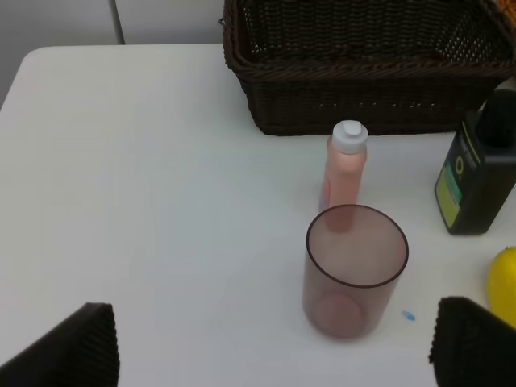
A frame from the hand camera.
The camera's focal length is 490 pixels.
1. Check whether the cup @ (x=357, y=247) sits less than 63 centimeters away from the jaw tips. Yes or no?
yes
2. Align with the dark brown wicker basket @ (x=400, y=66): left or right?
Confirmed: right.
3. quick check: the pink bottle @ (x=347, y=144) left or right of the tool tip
Right, I think.
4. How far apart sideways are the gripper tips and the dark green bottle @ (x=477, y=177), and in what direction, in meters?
Something like 0.169 meters to the right.
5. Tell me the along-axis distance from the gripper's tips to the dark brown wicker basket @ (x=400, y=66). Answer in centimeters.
37.6 centimeters ahead.
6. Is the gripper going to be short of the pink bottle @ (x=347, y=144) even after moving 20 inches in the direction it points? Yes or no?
no
